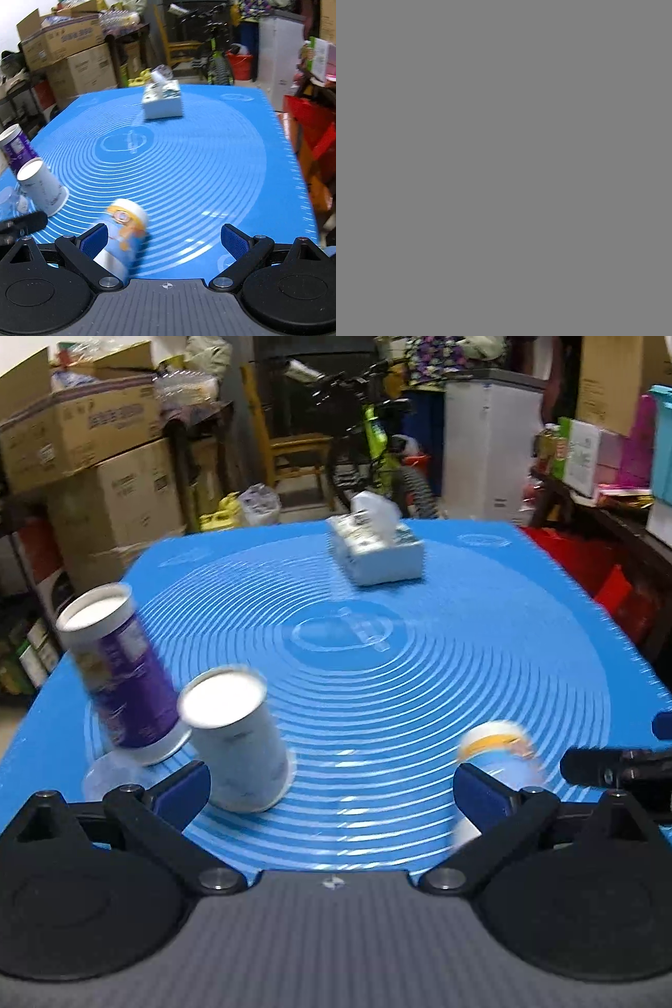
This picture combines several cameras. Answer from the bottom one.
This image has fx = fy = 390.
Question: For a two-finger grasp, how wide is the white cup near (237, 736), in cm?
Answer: The width of the white cup near (237, 736) is 5.1 cm.

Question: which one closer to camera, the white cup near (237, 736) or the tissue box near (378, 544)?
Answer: When the white cup near (237, 736) and the tissue box near (378, 544) are compared by distance to the camera, the closer is the white cup.

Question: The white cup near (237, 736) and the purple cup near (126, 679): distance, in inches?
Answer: As the crow flies, the white cup near (237, 736) to the purple cup near (126, 679) is 3.7 in.

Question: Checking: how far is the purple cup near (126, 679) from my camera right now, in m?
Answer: The camera sees the purple cup near (126, 679) at a depth of 0.229 m.

